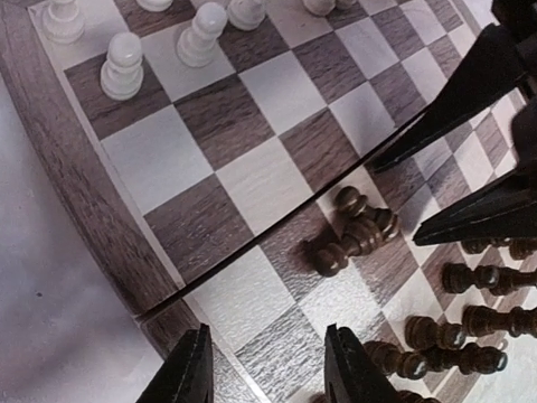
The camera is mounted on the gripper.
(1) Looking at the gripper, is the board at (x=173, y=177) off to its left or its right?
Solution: left
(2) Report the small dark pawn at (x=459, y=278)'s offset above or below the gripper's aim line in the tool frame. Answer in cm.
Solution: down: 4.4 cm
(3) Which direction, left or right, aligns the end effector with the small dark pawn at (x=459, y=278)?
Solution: right
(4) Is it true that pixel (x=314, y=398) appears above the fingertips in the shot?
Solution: no
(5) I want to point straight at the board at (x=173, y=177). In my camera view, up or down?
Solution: up
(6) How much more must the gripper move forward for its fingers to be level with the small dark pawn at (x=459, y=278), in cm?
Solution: approximately 6.2 cm
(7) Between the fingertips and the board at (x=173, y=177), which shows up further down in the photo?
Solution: the fingertips
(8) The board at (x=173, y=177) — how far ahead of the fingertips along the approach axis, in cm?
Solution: approximately 5.6 cm
